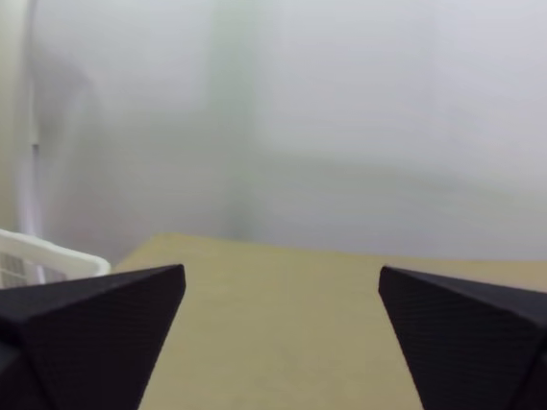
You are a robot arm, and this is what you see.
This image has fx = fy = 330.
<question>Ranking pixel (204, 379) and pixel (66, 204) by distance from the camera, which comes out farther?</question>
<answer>My answer is pixel (66, 204).</answer>
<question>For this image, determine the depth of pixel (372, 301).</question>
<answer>The camera is 40cm from pixel (372, 301).</answer>
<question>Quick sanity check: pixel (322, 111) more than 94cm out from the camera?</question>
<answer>No</answer>
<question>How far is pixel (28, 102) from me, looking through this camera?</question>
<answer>I'd say 61cm.</answer>
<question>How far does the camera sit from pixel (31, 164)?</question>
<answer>Maybe 65cm.</answer>
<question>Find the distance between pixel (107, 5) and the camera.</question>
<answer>Pixel (107, 5) sits about 55cm away.</answer>
